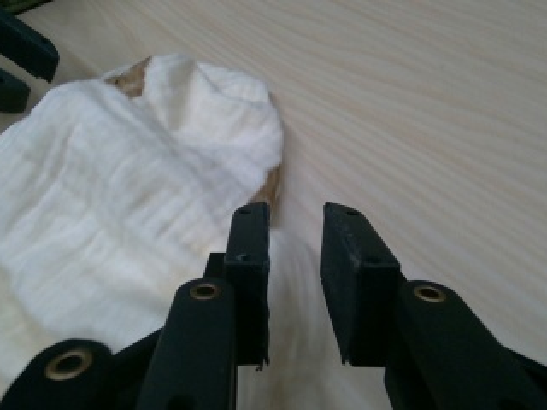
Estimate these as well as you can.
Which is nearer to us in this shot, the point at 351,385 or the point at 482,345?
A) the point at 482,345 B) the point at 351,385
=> A
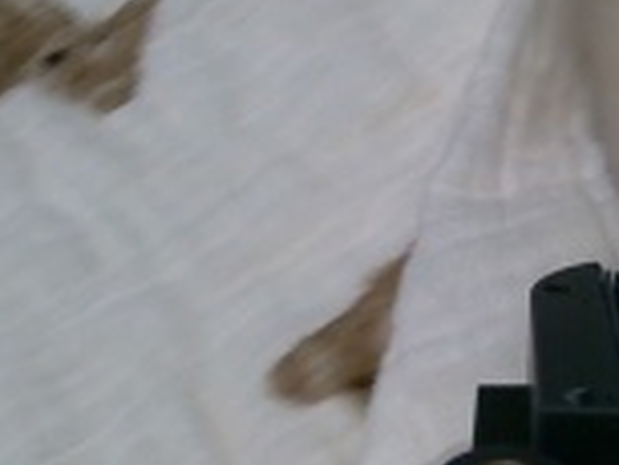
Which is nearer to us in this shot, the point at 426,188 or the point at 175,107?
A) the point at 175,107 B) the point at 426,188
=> B
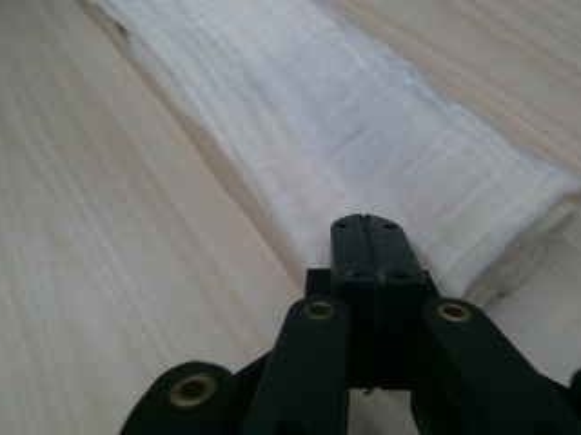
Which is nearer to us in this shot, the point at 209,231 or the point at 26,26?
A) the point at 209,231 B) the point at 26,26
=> A
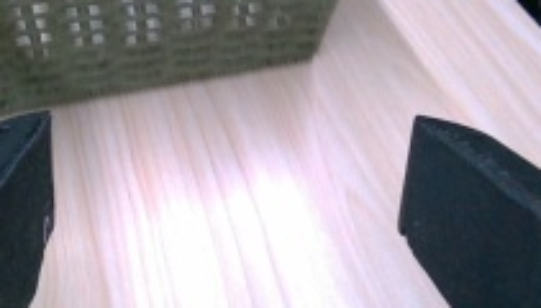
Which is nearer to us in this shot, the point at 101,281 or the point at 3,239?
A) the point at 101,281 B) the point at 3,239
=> B
